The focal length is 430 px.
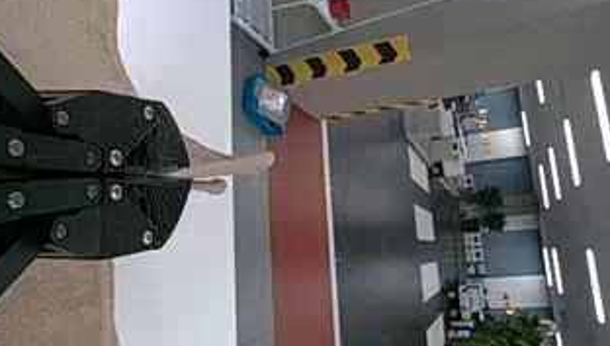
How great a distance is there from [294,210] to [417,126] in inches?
178.51

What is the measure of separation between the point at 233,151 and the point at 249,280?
2.130ft

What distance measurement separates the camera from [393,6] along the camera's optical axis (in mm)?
2106

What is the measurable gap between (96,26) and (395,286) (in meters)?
4.775

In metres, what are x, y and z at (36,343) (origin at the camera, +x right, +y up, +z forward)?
(-0.160, -0.102, 0.263)

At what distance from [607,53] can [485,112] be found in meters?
10.360

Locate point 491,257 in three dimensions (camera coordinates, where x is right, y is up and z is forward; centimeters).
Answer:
(543.9, -244.8, 1198.1)

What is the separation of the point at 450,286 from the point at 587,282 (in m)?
2.632

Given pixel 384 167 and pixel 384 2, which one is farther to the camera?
pixel 384 167

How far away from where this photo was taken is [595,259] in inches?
269.34

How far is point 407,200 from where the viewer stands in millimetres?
6033

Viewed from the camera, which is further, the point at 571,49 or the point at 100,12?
the point at 571,49

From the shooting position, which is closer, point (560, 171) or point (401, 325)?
point (401, 325)

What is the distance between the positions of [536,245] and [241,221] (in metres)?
11.773

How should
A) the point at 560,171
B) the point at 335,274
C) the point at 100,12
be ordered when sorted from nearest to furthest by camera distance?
the point at 100,12
the point at 335,274
the point at 560,171

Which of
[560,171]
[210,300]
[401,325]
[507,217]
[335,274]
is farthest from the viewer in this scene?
[507,217]

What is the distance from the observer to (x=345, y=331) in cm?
322.1

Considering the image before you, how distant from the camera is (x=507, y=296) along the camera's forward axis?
11658 millimetres

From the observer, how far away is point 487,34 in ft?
6.333

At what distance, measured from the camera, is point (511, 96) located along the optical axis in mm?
11489

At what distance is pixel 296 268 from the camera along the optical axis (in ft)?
8.581

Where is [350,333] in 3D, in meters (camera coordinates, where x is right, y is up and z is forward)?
(0.364, -1.253, 3.296)

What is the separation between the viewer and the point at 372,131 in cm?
474.3
